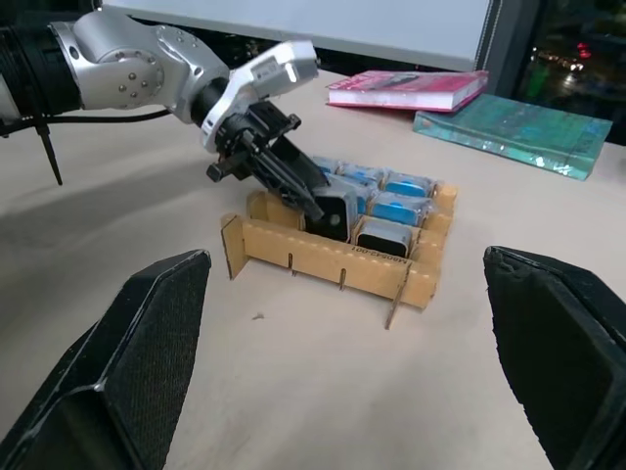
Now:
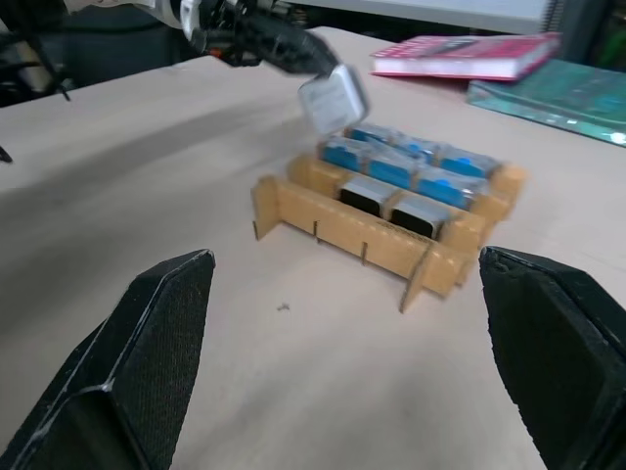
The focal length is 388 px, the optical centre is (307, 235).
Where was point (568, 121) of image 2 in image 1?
[499, 147]
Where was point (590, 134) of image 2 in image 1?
[517, 158]
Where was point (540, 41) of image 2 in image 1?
[473, 78]
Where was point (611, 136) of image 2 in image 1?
[535, 160]
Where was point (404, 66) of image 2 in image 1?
[356, 97]
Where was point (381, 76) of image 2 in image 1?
[336, 106]
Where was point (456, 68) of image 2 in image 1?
[402, 100]
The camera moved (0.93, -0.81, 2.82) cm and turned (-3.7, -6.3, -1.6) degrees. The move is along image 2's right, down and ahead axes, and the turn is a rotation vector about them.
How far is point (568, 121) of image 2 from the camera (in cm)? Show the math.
Same point in image 1: (499, 147)
Lens distortion: small
With the camera's turn undone = (499, 147) rotated by (3.7, 6.3, 1.6) degrees = (562, 120)
Shift in x = 562 - 568 = -6 px, too small to triangulate
Depth by eye: about 47.9 cm
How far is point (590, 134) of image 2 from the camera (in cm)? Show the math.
Same point in image 1: (517, 158)
Lens distortion: small
With the camera's turn undone = (517, 158) rotated by (3.7, 6.3, 1.6) degrees = (582, 132)
Shift in x = 582 - 590 = -8 px, too small to triangulate
Depth by eye: about 46.9 cm
